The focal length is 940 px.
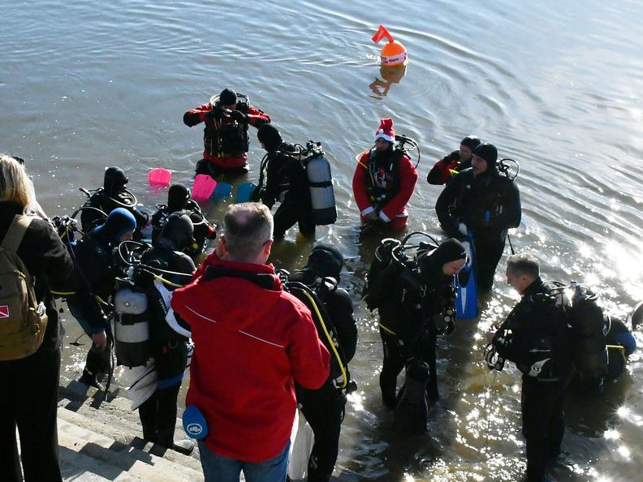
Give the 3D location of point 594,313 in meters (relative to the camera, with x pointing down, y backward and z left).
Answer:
(0.45, -5.86, -1.64)

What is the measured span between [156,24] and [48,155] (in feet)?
20.0

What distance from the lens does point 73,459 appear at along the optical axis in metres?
5.06

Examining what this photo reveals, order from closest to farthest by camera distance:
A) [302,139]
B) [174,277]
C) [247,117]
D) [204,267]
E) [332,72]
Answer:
[204,267] < [174,277] < [247,117] < [302,139] < [332,72]

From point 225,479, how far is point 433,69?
13.1m

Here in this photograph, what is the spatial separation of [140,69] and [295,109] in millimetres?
2851

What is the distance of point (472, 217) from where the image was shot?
8.45m

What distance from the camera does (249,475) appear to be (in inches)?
149

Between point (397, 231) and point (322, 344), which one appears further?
point (397, 231)

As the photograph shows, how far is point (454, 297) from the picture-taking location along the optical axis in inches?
265

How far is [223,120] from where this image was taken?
1024 cm

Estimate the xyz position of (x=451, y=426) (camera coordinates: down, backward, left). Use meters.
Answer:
(1.41, -7.21, -0.99)

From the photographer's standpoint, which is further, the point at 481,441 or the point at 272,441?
the point at 481,441

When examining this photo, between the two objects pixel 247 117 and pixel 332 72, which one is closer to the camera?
pixel 247 117

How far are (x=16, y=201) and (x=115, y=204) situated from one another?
2.64m

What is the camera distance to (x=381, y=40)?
16.4 m

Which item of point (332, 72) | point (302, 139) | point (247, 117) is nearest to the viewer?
point (247, 117)

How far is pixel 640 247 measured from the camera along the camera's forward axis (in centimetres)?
1031

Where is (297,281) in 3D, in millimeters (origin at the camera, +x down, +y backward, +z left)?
(202, -4722, 122)

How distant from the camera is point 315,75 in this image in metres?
15.4

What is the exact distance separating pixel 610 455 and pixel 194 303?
4.57m

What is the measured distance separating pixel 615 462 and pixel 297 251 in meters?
4.06

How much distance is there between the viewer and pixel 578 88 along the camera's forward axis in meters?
15.3
